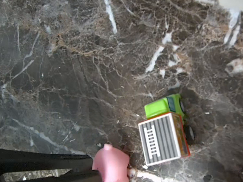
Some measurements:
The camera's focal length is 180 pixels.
Query: Compare the depth of the surface at (62, 15) and the surface at (108, 125). Which is farther?
Result: the surface at (62, 15)
Query: Compare the depth of the surface at (93, 70) and the surface at (63, 14). Which is farther?
Result: the surface at (63, 14)
Query: Compare the depth of the surface at (78, 127) and the surface at (57, 18). Which is farther?
Result: the surface at (57, 18)
Query: What depth does the camera see the surface at (237, 138) at? Give it in cm.
Result: 12.0 centimetres
